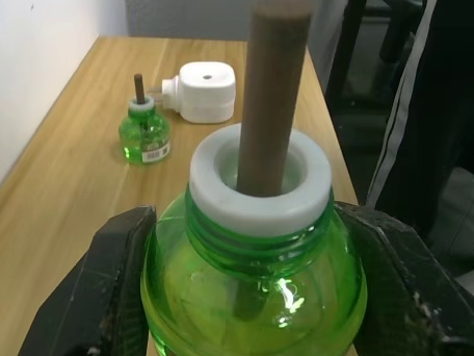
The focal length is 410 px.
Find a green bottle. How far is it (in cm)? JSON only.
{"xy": [254, 283], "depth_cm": 6.7}
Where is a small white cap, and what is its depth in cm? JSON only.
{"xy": [277, 215], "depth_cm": 6.1}
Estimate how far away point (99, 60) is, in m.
0.570
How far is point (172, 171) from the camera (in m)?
0.371
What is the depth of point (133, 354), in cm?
6.8
